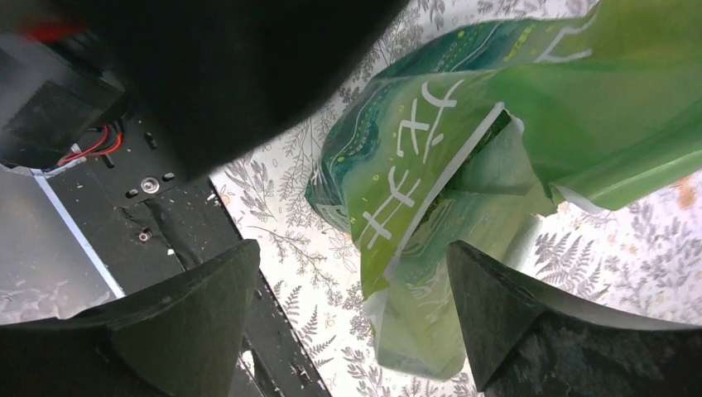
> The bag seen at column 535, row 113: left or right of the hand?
right
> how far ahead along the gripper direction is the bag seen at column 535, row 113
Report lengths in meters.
0.022
